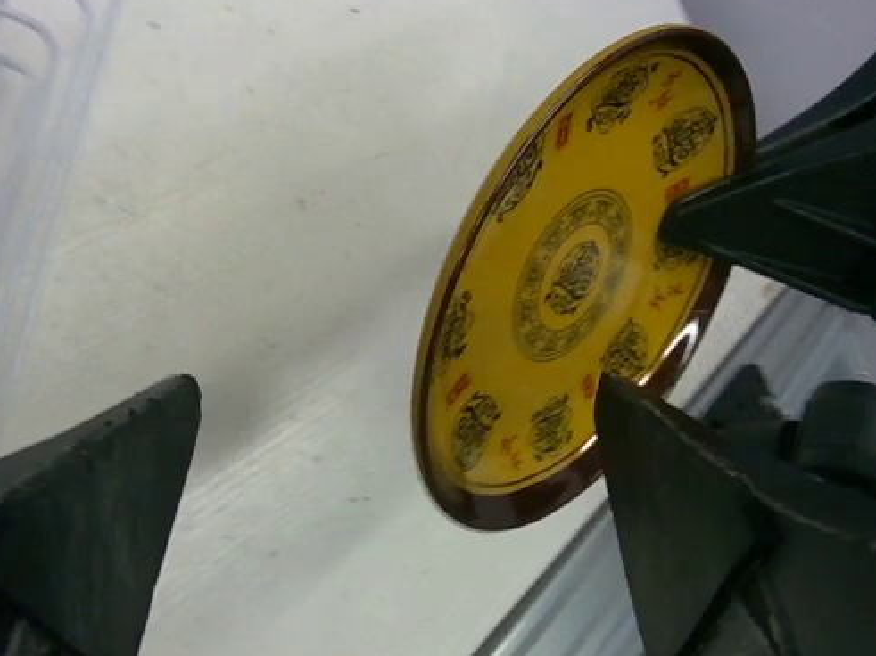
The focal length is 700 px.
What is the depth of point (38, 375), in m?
0.290
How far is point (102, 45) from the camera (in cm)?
32.5
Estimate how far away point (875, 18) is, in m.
0.587
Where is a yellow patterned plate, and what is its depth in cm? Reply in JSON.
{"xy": [557, 293], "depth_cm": 21.1}
